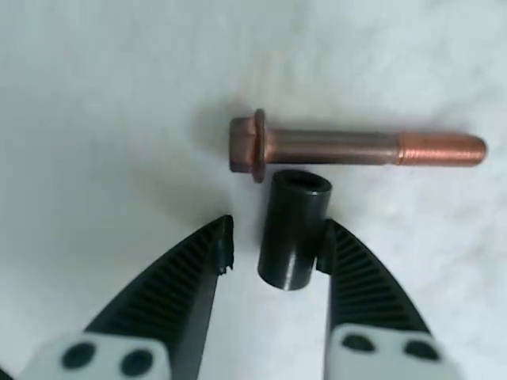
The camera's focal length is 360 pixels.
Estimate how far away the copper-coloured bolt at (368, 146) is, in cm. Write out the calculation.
Real size ≈ 7.8 cm
Opposite edges: (229, 146), (486, 146)
Size in the image = 486 − 229 = 257 px
Distance from the camera = focal length × real size / size in the image = 360 × 7.8 / 257 = 10.9 cm
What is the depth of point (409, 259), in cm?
12.9
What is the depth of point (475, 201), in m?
0.121
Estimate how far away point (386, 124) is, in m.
0.111
